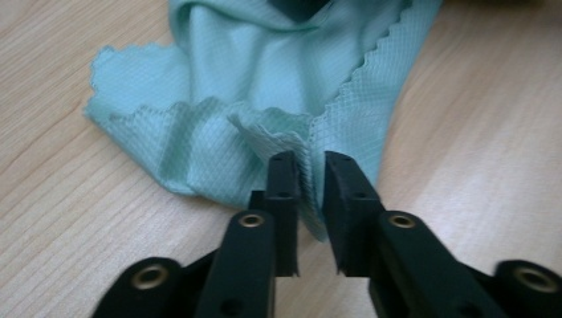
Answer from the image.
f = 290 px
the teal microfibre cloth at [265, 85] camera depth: 6.3 in
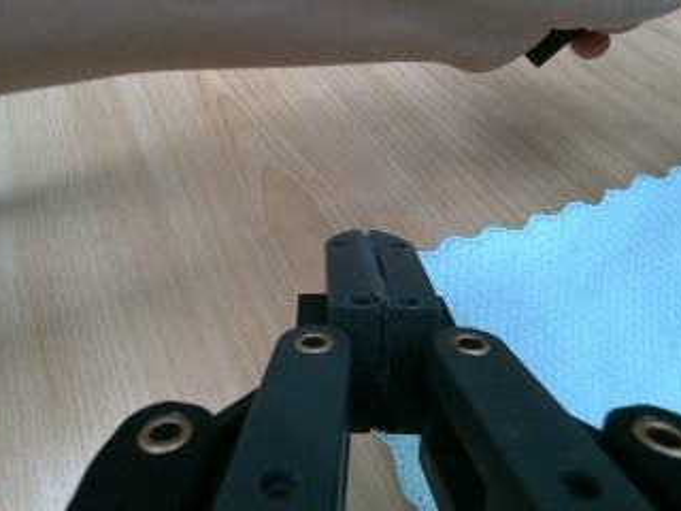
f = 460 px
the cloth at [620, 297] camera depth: 6.9 in
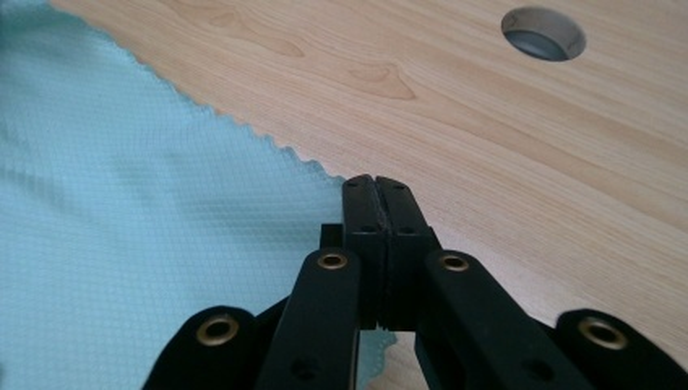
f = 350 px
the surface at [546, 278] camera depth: 5.6 in
